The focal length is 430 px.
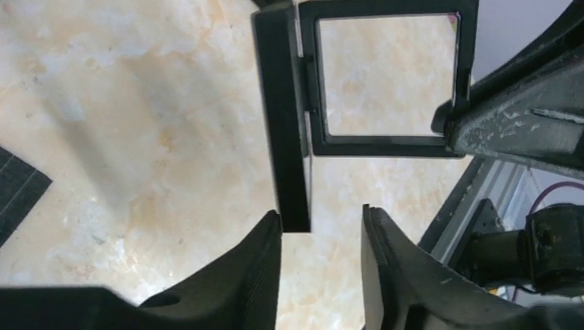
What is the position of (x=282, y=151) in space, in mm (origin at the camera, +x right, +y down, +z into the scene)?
(-2, -4, 131)

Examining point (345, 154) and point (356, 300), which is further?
point (356, 300)

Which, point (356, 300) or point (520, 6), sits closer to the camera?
point (356, 300)

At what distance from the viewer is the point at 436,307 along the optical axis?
67 millimetres

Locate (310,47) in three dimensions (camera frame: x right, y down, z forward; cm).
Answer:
(0.8, -4.7, 17.3)

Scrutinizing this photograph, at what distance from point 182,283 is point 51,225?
16.5 centimetres

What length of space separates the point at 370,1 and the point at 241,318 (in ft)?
0.42

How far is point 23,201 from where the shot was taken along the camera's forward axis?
0.21 meters

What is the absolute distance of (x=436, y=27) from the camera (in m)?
0.59

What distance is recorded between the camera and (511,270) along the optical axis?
449 mm

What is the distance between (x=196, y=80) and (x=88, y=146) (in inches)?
3.42

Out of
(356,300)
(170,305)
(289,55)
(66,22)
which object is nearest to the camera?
(170,305)

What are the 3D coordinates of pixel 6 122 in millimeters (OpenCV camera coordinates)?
(-137, -21, 219)

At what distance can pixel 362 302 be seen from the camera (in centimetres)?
36.1

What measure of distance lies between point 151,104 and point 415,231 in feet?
0.96

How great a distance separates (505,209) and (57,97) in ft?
1.92

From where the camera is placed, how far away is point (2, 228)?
203 millimetres

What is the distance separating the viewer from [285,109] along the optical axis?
0.13 m

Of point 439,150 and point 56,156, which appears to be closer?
point 439,150

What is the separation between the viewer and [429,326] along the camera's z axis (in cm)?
6.3

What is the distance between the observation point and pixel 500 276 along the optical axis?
45.9 centimetres

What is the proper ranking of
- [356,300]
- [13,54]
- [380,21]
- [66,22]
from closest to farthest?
[13,54] < [66,22] < [356,300] < [380,21]

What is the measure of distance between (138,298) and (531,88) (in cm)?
22.0
